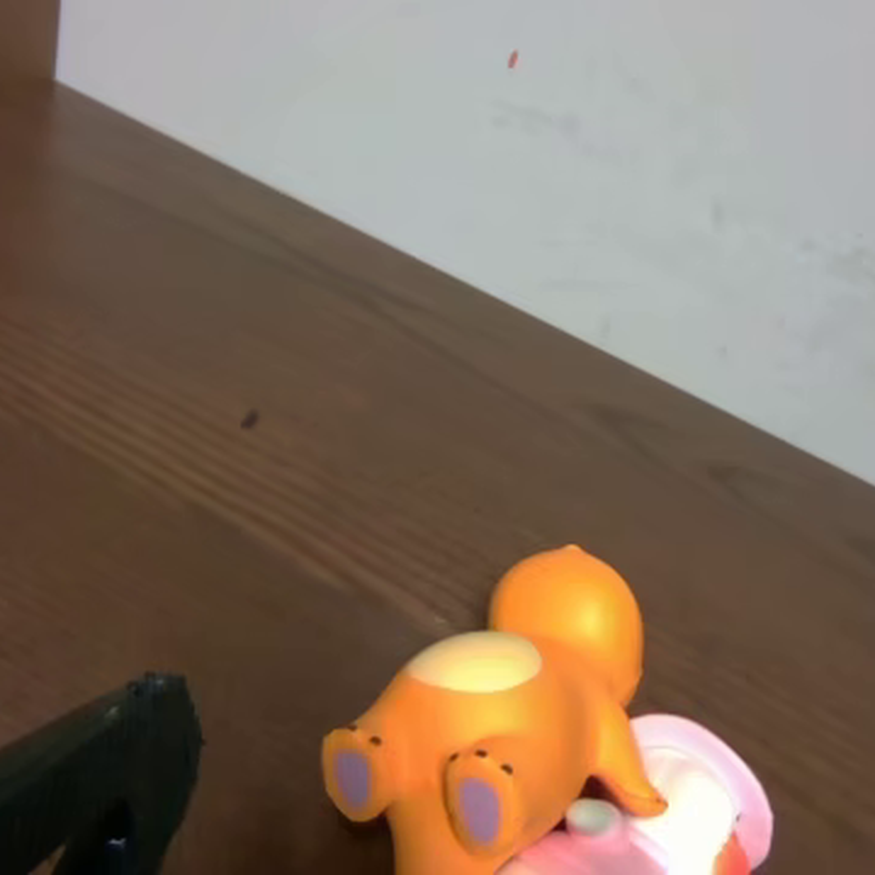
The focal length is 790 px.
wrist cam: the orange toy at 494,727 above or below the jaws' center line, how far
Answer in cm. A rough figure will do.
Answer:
9 cm down
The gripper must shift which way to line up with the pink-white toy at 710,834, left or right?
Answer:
right
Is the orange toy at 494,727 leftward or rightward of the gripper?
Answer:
left
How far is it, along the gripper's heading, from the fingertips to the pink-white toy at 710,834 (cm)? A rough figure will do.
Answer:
9 cm
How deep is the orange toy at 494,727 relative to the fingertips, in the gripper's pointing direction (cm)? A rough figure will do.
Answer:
9 cm
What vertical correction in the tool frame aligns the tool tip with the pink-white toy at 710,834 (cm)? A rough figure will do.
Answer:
14 cm down
